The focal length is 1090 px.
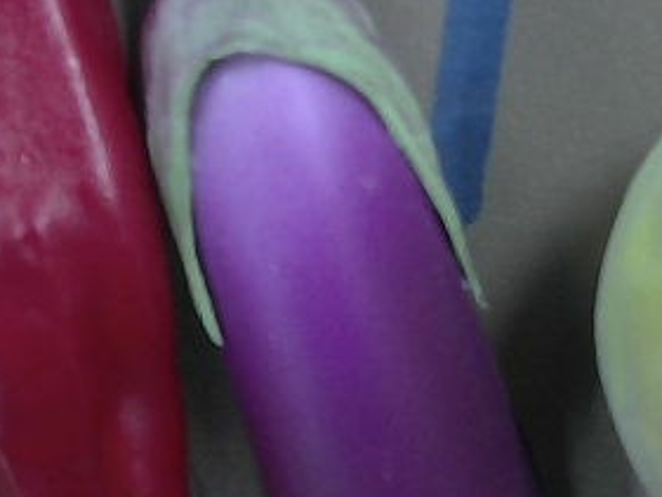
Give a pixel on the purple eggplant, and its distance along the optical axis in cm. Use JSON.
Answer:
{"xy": [392, 436], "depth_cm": 13.5}

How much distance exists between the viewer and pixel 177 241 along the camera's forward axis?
14.5 centimetres

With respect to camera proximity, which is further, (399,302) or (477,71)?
(477,71)

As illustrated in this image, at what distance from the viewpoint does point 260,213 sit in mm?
135

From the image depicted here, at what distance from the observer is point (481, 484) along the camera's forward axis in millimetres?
138

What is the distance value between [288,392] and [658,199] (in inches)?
1.99

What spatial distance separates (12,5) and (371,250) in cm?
5.6

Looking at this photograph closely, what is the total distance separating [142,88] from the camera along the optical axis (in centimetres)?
15.4

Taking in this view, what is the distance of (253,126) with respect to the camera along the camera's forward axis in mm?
136

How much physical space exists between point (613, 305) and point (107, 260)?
0.064 m

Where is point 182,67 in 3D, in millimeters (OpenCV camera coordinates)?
(-19, -23, 138)

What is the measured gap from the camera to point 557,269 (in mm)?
171

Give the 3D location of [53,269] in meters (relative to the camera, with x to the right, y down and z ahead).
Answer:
(-0.036, 0.003, 0.141)

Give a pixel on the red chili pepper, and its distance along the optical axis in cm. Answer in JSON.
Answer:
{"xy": [15, 295], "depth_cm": 14.0}

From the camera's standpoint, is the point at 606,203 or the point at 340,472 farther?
the point at 606,203

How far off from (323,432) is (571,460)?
0.056 meters

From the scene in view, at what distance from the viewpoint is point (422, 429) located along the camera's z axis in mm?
136

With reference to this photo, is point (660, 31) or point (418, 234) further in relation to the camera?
point (660, 31)

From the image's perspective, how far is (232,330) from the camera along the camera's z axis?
5.53 inches
